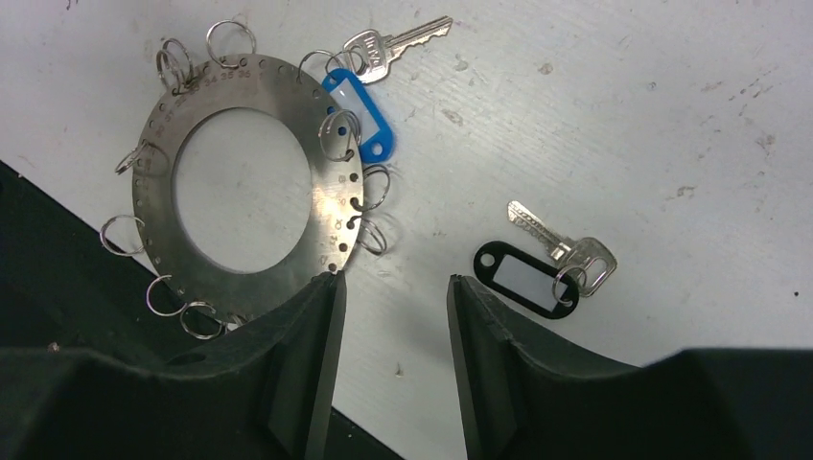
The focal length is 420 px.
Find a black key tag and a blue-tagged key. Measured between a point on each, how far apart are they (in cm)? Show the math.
Black key tag: pixel (509, 270), depth ~ 18.8 cm
Blue-tagged key: pixel (342, 85), depth ~ 20.0 cm
Offset in the image plane ~ 11.7 cm
Depth offset = 20.0 - 18.8 = 1.2 cm
Straight-line distance = sqrt(offset in the image plane**2 + depth offset**2) = sqrt(11.7**2 + 1.2**2) = 11.8 cm
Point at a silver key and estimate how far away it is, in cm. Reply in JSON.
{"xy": [380, 48], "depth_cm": 19.7}
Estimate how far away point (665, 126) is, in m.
0.17
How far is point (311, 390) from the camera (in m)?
0.10
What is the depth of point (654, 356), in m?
0.18
